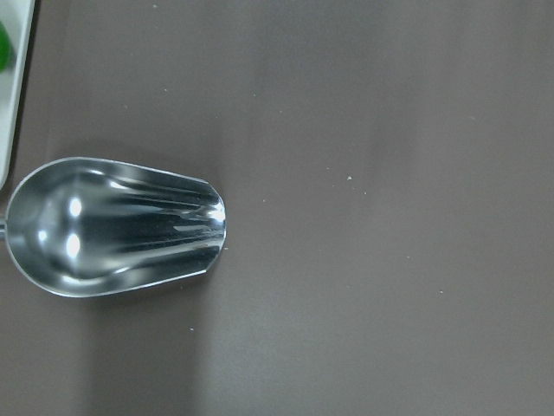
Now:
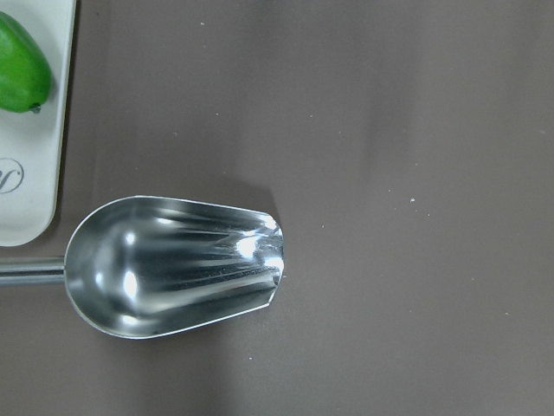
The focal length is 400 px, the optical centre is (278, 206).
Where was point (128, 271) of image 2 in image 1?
[72, 232]
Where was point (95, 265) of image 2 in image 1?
[39, 224]
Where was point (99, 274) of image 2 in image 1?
[42, 232]
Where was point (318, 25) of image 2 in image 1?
[265, 11]
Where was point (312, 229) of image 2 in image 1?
[255, 202]
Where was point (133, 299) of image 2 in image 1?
[74, 259]
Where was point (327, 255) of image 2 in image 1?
[268, 228]
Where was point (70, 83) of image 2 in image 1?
[29, 54]
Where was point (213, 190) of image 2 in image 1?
[160, 161]
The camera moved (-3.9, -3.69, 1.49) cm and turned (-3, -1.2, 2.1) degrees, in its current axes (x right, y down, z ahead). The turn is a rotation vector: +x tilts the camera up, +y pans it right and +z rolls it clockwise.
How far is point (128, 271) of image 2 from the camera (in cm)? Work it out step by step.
Match in image 1: (72, 232)
Lens distortion: small
Without the rotation = (72, 232) rotated by (3, 1.2, -2.1) degrees = (84, 218)
Parallax in y = 218 - 271 = -53 px
Pixels from centre = 218 - 206 = 12 px
Depth = (focal length * move down - pixels from centre * move ahead) / parallax = (400 * (-3.69) - 12 * 1.49) / (-53) = (-1476 - 17.88) / (-53) = -1493.88 / (-53) = 28.2 cm
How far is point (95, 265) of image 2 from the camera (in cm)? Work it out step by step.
Match in image 1: (39, 224)
Lens distortion: small
Without the rotation = (39, 224) rotated by (3, 1.2, -2.1) degrees = (51, 211)
Parallax in y = 211 - 265 = -54 px
Pixels from centre = 211 - 206 = 5 px
Depth = (focal length * move down - pixels from centre * move ahead) / parallax = (400 * (-3.69) - 5 * 1.49) / (-54) = (-1476 - 7.45) / (-54) = -1483.45 / (-54) = 27.5 cm
